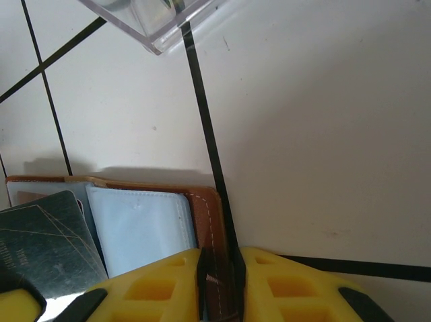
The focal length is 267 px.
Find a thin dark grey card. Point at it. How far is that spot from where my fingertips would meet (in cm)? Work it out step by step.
Where the fingertips would meet: at (220, 261), depth ≈ 9.3 cm
Thin dark grey card: at (43, 234), depth ≈ 13.0 cm
Forward = object depth - fingertip depth = 13.0 - 9.3 = 3.7 cm
Right of the fingertips ≈ -8.7 cm
Down from the fingertips ≈ 0.1 cm
Total distance = √(forward² + right² + down²) = √(3.7² + (-8.7)² + 0.1²) = 9.5 cm
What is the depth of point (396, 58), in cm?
5.8
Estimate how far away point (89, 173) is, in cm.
13.7
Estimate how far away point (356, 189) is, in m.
0.068
